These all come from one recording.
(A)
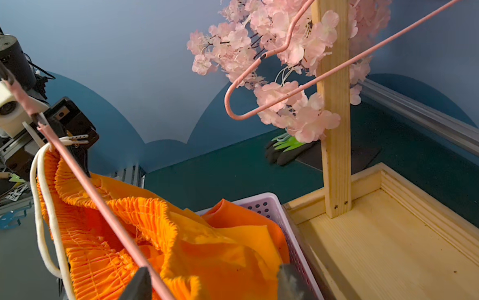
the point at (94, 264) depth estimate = 9 inches.
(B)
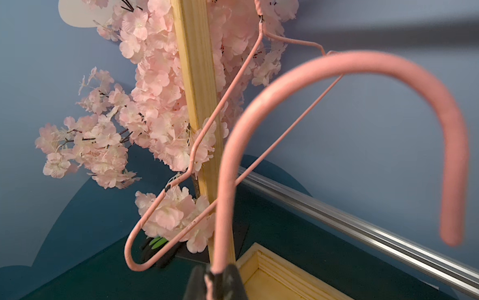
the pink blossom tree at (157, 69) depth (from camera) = 15 inches.
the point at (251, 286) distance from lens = 23 inches.
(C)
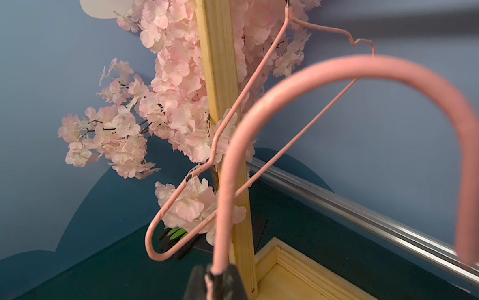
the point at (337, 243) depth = 26 inches.
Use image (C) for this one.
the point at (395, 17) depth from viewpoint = 18 inches.
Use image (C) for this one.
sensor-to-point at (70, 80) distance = 22 inches.
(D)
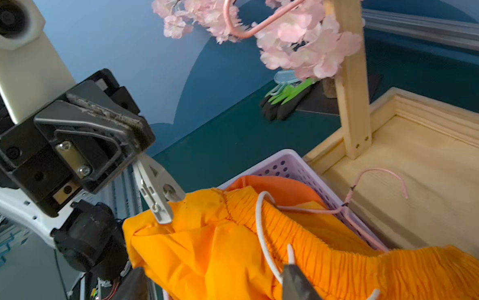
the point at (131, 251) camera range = 13 inches.
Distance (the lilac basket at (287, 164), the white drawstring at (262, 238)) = 8 inches.
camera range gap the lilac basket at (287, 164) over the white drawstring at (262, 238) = 8 inches.
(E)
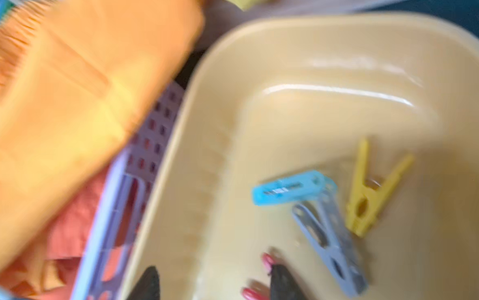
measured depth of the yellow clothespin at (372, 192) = 7 inches.
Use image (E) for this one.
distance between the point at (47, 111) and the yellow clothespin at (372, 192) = 8 inches.
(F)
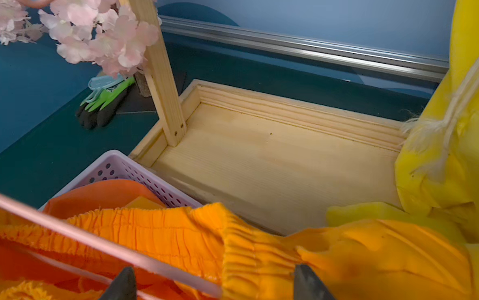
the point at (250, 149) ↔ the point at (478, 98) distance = 12 inches.
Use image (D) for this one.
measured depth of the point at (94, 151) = 6 inches.
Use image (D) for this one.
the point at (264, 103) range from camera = 29 inches.
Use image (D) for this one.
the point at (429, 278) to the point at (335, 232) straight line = 4 inches.
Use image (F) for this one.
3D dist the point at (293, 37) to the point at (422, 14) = 9 inches.
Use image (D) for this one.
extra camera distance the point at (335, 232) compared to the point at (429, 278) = 3 inches.
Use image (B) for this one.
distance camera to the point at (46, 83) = 22 inches.
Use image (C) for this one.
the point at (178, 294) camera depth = 23 inches.
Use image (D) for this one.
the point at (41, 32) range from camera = 6 inches.
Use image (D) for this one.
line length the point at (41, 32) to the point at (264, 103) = 24 inches.
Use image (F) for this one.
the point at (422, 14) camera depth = 19 inches.
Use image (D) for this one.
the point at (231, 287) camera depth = 11 inches.
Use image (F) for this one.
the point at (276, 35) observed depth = 24 inches.
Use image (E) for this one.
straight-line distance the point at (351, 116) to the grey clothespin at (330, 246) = 3 inches.
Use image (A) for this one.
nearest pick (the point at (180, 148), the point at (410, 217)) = The point at (410, 217).
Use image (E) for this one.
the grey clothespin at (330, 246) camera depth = 7 inches.
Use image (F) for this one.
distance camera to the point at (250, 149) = 20 inches.
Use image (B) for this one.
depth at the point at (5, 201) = 22 inches.
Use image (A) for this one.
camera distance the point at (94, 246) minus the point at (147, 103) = -21 inches.
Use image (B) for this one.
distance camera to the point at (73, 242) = 27 inches.
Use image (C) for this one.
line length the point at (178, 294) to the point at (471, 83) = 24 inches.
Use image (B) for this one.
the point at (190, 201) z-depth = 13 inches.
